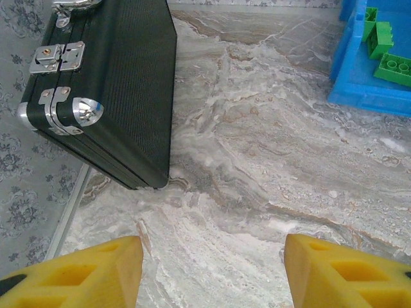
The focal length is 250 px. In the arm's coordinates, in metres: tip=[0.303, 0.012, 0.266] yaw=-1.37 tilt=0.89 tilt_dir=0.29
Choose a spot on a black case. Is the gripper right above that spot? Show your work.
Black case: pixel (109, 83)
Going straight down, the gripper lands at: (234, 266)
Gap right in the image ≈ -0.089 m
Gap up in the image ≈ 0.129 m
Image right, in the arm's axes = (cos(yaw), sin(yaw)) = (cos(-1.37), sin(-1.37)) = (0.199, -0.980)
Image up, in the arm's axes = (-sin(yaw), cos(yaw)) = (0.980, 0.199)
Move = gap right · image right + gap up · image up = -0.089 · (0.199, -0.980) + 0.129 · (0.980, 0.199) = (0.109, 0.113) m
Goal = tip + move = (0.303, 0.012) + (0.109, 0.113) = (0.412, 0.125) m
Distance to move = √(0.109² + 0.113²) = 0.157 m
Lined up (within 0.02 m)? 0.157 ≥ 0.02, so no
